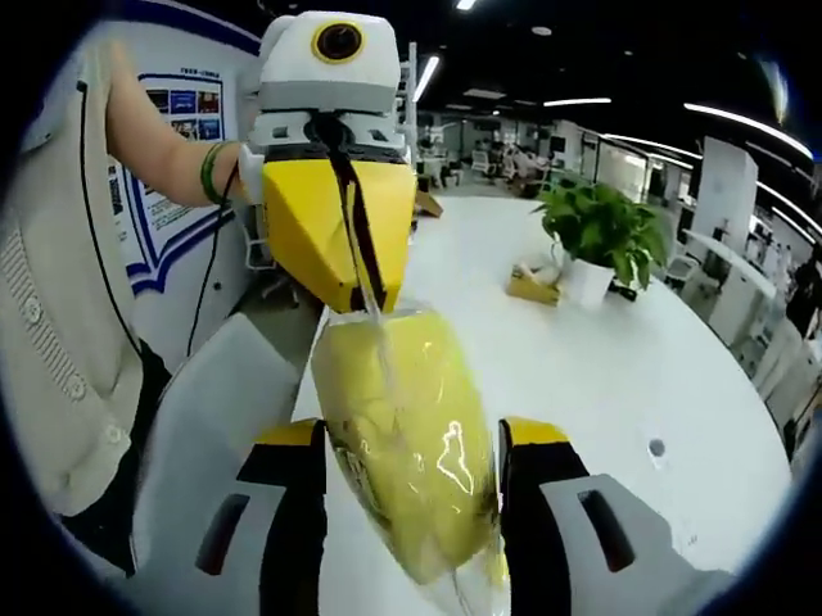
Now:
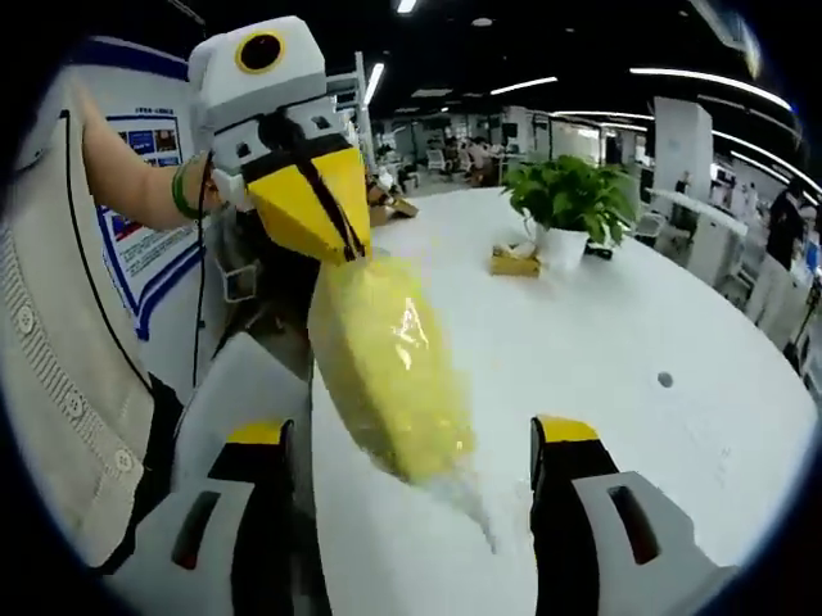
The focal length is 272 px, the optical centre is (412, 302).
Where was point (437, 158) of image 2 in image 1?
[481, 160]
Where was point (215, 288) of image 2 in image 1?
[237, 254]
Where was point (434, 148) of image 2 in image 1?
[481, 149]
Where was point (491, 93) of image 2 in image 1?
[544, 104]
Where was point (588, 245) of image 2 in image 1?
[614, 282]
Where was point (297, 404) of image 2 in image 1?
[286, 389]
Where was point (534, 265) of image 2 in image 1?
[553, 294]
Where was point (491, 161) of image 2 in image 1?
[535, 172]
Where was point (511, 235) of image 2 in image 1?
[537, 256]
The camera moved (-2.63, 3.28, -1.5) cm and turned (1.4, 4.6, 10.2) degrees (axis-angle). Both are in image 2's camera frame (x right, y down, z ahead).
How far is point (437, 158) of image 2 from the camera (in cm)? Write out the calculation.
Match in image 1: (481, 160)
Lens distortion: too large to triangulate
Depth by eye ≈ 541.6 cm
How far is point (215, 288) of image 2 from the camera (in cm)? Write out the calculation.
Match in image 1: (237, 254)
Lens distortion: too large to triangulate
Depth by eye ≈ 176.3 cm
